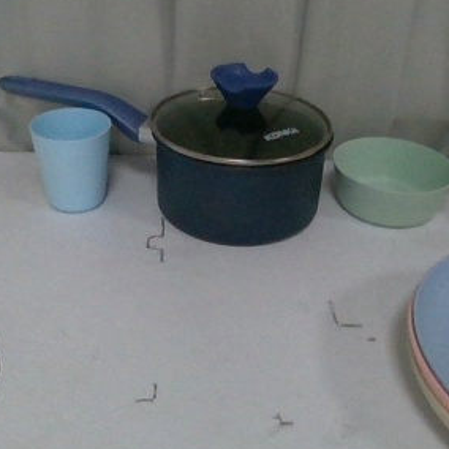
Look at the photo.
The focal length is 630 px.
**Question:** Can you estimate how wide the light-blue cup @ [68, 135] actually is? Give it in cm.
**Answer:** 6.5 cm

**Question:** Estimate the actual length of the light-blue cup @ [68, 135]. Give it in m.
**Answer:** 0.103 m

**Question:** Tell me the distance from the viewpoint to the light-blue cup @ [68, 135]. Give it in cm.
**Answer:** 63.0 cm

